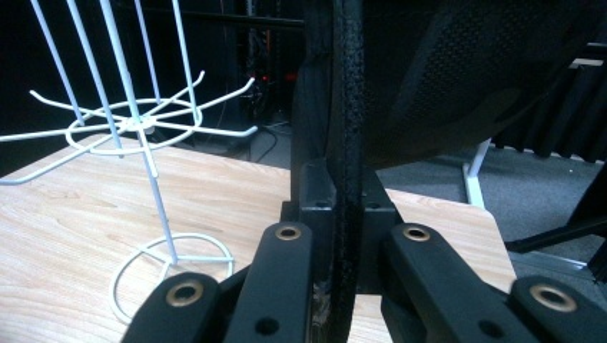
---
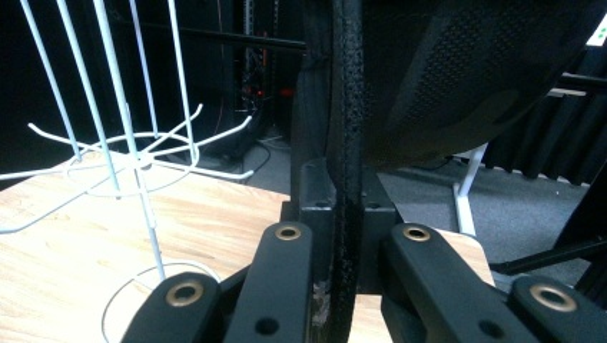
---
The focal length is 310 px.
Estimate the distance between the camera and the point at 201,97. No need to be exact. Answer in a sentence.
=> The camera is separated from the point at 201,97 by 1.7 m.
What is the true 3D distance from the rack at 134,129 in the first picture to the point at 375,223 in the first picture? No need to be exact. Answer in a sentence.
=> The distance separating the rack at 134,129 in the first picture and the point at 375,223 in the first picture is roughly 0.2 m.
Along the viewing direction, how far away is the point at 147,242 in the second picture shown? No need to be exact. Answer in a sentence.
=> Seen from the camera, the point at 147,242 in the second picture shown lies at a depth of 0.5 m.
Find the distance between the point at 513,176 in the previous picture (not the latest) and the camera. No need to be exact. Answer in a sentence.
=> From where the picture was taken, the point at 513,176 in the previous picture (not the latest) is about 1.8 m away.
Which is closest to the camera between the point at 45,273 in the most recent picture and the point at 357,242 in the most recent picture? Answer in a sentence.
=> Of the point at 357,242 in the most recent picture and the point at 45,273 in the most recent picture, the one nearer the lens is the point at 357,242 in the most recent picture.
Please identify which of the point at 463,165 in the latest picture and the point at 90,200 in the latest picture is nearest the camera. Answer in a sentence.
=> Of the point at 463,165 in the latest picture and the point at 90,200 in the latest picture, the lower depth value goes to the point at 90,200 in the latest picture.
